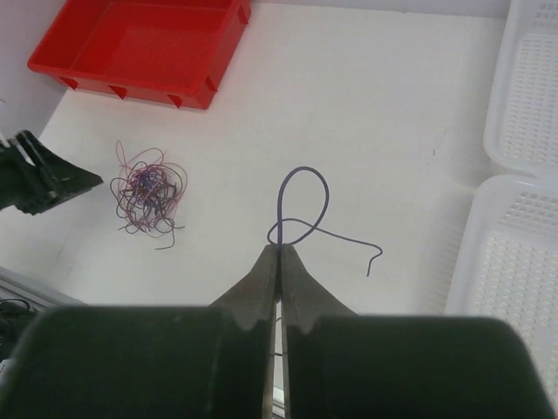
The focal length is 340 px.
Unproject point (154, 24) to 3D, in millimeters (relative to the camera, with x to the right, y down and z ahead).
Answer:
(-301, -438, 811)

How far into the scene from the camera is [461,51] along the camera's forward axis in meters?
0.620

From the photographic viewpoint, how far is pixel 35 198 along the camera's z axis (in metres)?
0.454

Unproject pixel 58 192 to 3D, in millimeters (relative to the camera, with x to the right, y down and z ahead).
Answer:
(-300, -21, 456)

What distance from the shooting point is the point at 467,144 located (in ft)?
1.825

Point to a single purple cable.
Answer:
(301, 205)

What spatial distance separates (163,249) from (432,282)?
43.9 centimetres

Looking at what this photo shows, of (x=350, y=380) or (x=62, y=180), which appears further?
(x=62, y=180)

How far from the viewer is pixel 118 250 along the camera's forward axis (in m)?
0.610

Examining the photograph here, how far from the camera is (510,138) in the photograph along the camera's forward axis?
1.768 ft

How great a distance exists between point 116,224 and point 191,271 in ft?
0.597

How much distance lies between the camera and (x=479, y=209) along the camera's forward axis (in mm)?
410

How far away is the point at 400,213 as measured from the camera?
537mm

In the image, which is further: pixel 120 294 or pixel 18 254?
pixel 18 254

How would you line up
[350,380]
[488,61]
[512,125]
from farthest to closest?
[488,61], [512,125], [350,380]

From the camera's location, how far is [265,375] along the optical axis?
58mm

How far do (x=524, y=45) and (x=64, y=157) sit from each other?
90.1 cm

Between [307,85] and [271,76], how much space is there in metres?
0.079
